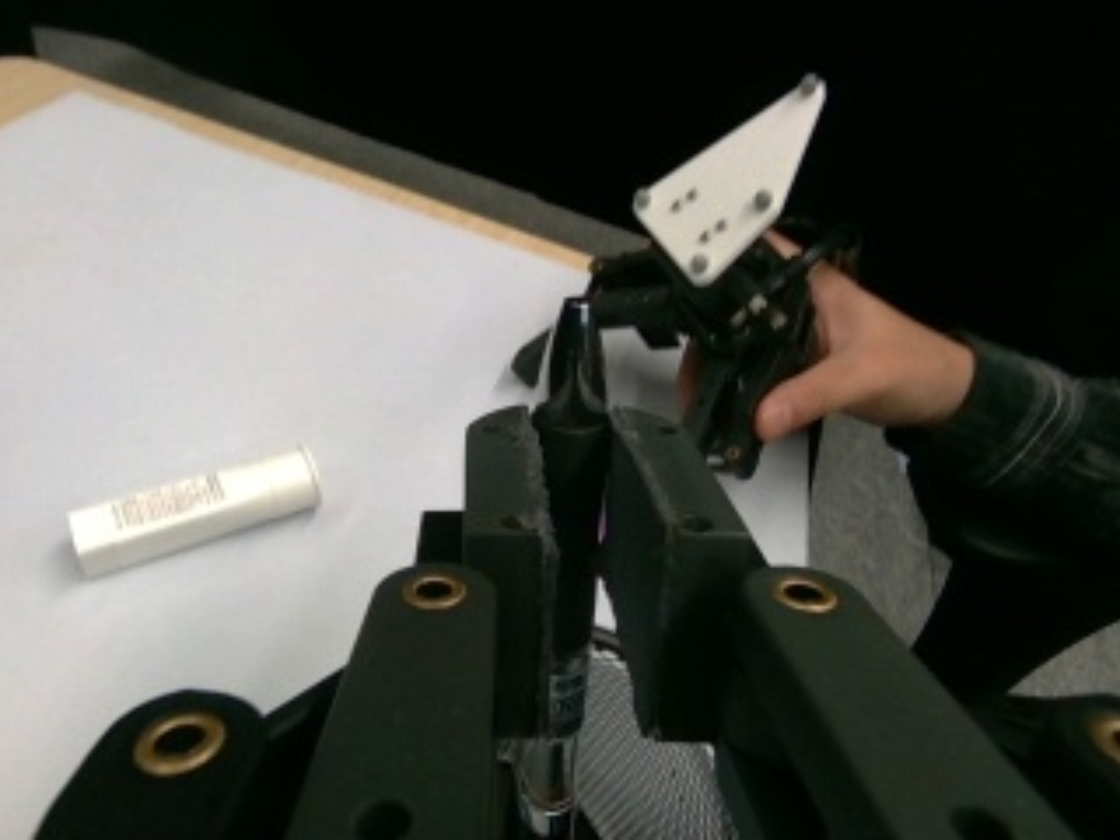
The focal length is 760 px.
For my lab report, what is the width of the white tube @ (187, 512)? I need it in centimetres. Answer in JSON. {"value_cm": 2.4}
